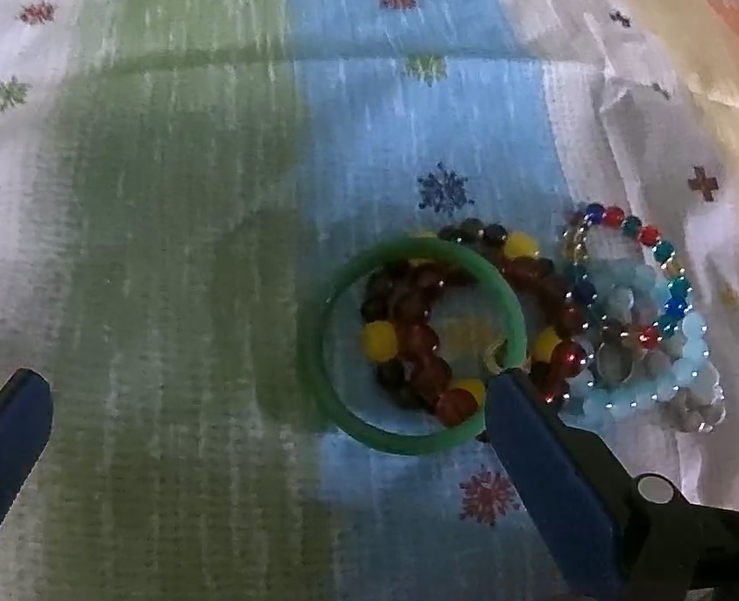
Length of the straight line joining the spot at pixel (449, 407) and the spot at pixel (300, 344)? Give it in mm. Just the number.

54

Report the depth value at the spot at pixel (634, 185). Give it in mm. Just the number.

228

The spot at pixel (160, 297) farther than the spot at pixel (582, 454) by? Give it in mm. Just the number.

88

Roughly how far is the spot at pixel (555, 452) from the spot at pixel (582, 454) in the actual scene? Give it in mm. Just the number.

5

Which object, the spot at pixel (555, 452) or the spot at pixel (300, 344), has more distance to the camera?

spot at pixel (300, 344)

Give me the depth of the spot at pixel (699, 52). Give it in mm. Just the number.

280

Guess how far the spot at pixel (449, 407) is from the lens. Give it in mm. Just the number.

173

